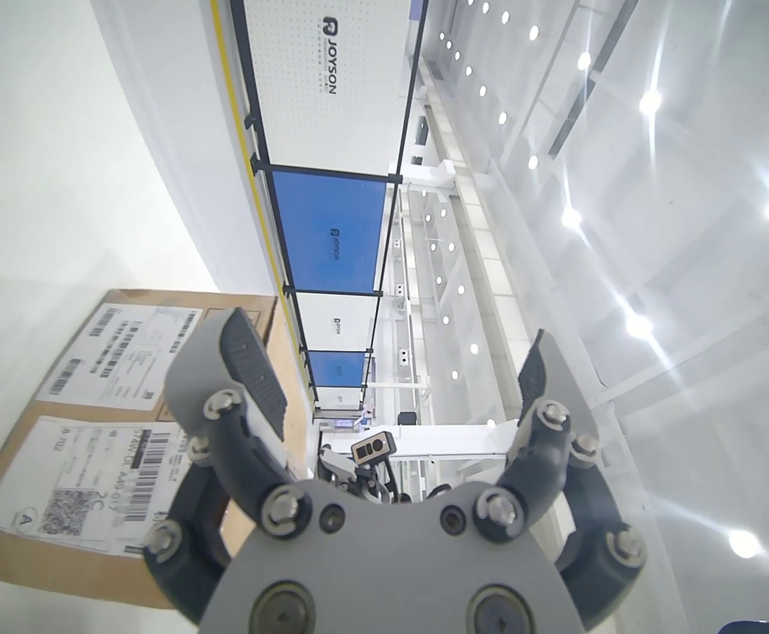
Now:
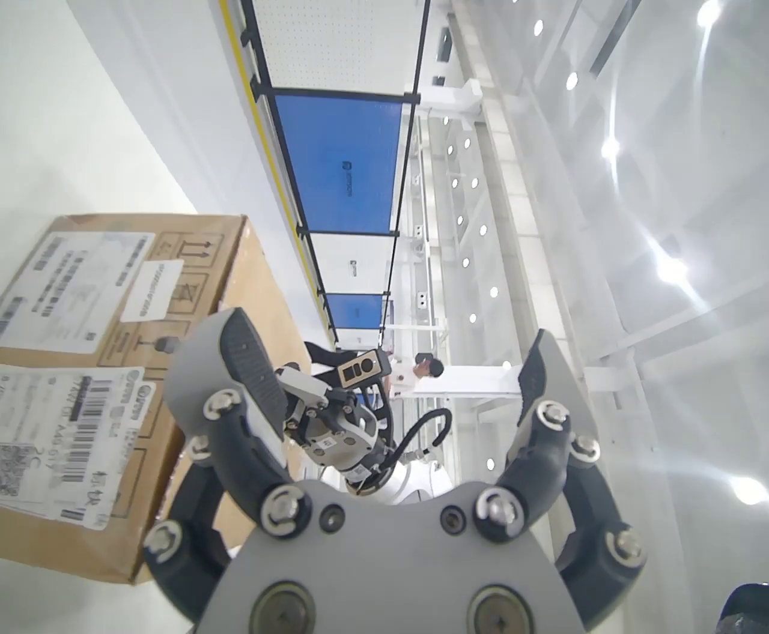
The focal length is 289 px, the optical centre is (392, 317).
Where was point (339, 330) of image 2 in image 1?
[319, 388]
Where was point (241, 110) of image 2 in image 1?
[241, 184]
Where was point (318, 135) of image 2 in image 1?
[310, 206]
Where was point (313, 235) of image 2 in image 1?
[299, 294]
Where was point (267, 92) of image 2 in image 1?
[265, 168]
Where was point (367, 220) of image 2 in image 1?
[352, 280]
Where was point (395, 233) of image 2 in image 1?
[379, 293]
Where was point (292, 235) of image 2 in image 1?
[279, 293]
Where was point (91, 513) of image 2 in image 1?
hidden
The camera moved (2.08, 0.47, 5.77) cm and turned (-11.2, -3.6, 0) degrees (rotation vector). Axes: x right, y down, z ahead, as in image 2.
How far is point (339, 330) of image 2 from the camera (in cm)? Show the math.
Match in image 1: (319, 388)
Lens distortion: small
Without the rotation = (319, 388) rotated by (11.2, 3.6, 0) degrees = (340, 330)
Shift in x = 340 − 339 = 1 px, too small to triangulate
Depth ≈ 554.6 cm
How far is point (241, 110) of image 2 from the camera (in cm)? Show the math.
Match in image 1: (241, 184)
Lens distortion: too large to triangulate
Depth ≈ 174.9 cm
